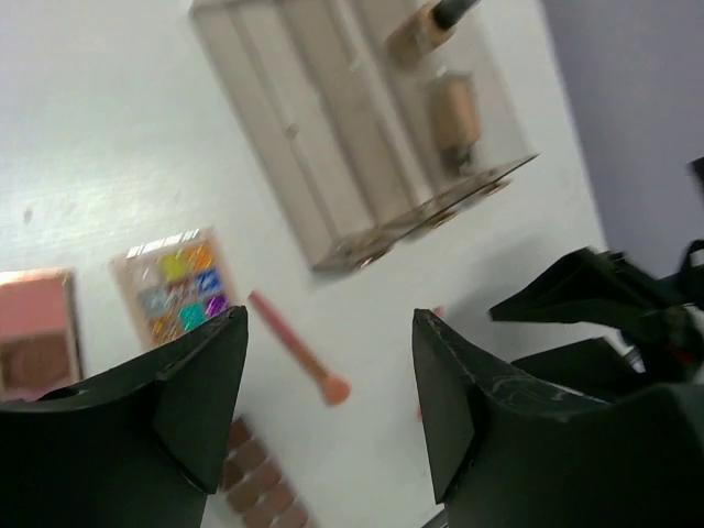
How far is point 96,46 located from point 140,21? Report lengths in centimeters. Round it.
4 cm

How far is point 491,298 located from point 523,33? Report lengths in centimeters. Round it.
34 cm

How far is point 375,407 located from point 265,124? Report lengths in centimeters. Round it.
26 cm

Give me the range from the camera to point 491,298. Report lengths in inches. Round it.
18 in

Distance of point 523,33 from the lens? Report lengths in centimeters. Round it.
53 cm

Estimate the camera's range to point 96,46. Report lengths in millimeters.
289 mm

